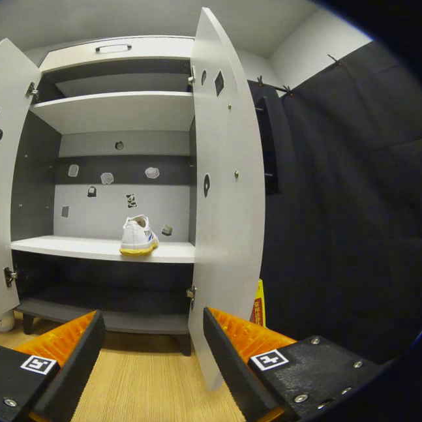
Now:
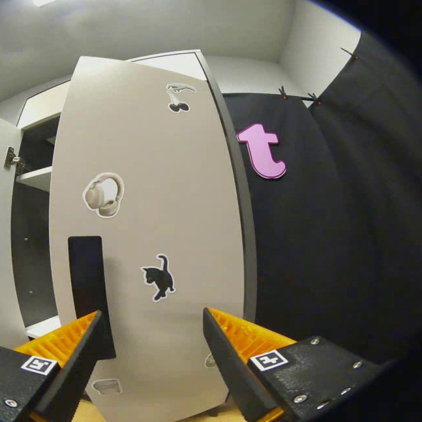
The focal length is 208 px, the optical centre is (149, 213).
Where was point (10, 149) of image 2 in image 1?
[32, 83]
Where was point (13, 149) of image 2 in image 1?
[33, 84]
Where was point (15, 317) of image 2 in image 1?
[5, 229]
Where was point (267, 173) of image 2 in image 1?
hidden
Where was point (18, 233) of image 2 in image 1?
[22, 150]
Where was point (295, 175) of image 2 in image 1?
hidden
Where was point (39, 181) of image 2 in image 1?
[49, 111]
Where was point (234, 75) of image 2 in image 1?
hidden
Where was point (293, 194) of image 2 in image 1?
hidden
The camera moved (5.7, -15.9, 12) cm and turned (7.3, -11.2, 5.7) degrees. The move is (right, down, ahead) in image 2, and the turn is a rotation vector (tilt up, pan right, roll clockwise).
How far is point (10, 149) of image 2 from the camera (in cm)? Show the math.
Match in image 1: (32, 83)
Lens distortion: too large to triangulate
Estimated depth ≈ 41.2 cm
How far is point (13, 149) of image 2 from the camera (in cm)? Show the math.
Match in image 1: (33, 84)
Lens distortion: too large to triangulate
Estimated depth ≈ 42.0 cm
